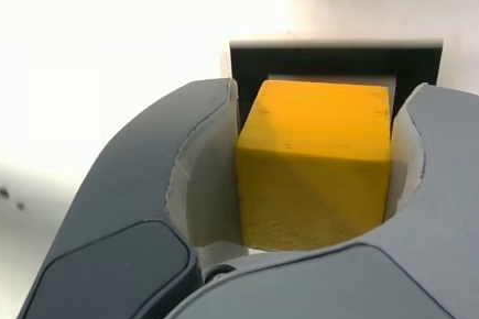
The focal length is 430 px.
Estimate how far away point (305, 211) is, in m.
0.12
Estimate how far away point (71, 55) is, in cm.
22.7
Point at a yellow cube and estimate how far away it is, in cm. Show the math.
Location: (312, 157)
Endpoints: (237, 165), (389, 165)
Apparent size = 389 - 237 = 152 px
Physical size ≈ 3.8 cm
Depth = focal length × physical size / apparent size = 430 × 3.8 / 152 = 10.8 cm
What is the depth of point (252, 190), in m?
0.12
